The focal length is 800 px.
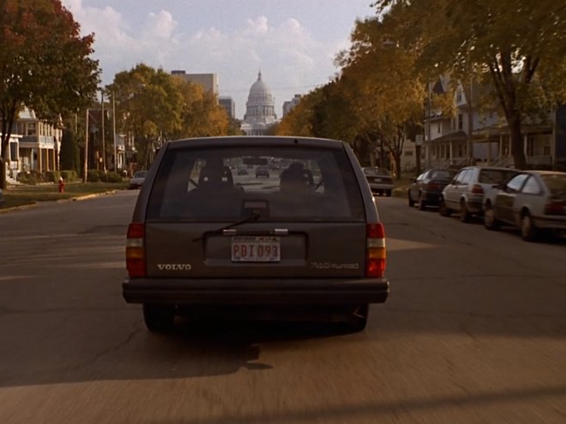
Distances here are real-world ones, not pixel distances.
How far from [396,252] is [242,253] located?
797cm

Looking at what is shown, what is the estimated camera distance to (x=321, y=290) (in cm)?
638

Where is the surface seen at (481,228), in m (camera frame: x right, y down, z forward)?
(4.94, 0.41, 20.10)

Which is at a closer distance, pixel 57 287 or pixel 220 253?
pixel 220 253

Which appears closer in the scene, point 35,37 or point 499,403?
point 499,403

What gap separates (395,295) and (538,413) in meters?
4.42

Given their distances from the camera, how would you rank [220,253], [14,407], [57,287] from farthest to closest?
1. [57,287]
2. [220,253]
3. [14,407]

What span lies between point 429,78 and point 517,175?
10986mm

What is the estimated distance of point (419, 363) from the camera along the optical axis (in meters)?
6.59

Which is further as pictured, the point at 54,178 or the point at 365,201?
the point at 54,178

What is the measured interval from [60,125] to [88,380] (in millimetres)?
46389

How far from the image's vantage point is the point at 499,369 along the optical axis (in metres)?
6.43

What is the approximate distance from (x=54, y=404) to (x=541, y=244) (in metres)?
13.0

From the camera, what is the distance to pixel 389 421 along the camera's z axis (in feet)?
16.9

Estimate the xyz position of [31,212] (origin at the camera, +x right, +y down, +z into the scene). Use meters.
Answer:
(-8.77, 0.02, 27.66)

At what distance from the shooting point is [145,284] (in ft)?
21.0

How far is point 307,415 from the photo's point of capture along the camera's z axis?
5.24 m

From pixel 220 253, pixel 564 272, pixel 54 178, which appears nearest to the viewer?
pixel 220 253

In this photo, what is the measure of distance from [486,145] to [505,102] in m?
39.4

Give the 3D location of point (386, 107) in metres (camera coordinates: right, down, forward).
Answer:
(6.27, -6.33, 48.66)

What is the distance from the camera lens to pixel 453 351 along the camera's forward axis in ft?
23.0

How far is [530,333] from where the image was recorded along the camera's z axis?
25.6ft

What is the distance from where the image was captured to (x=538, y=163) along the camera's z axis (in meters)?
54.8
